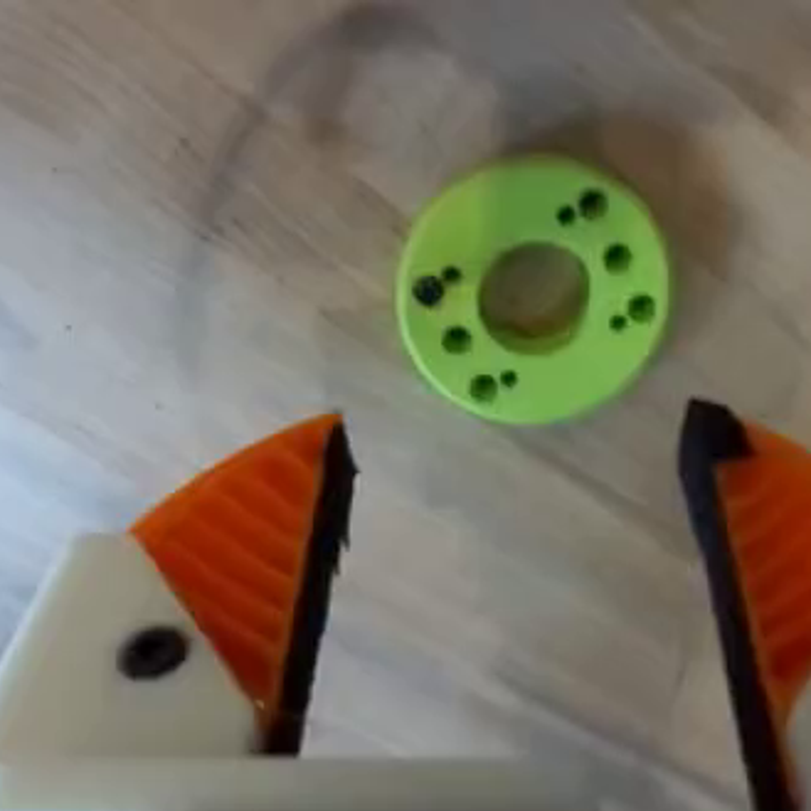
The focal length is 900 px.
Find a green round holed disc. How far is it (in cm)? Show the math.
Location: (536, 200)
Endpoints: (398, 290), (669, 290)
Size in pixels = 669 − 398 = 271 px
True size ≈ 8.7 cm
Distance = focal length × true size ÷ size in pixels = 900 × 8.7 ÷ 271 = 28.9 cm
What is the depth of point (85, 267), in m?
0.29
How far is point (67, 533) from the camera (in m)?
0.33
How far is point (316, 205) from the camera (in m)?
0.29
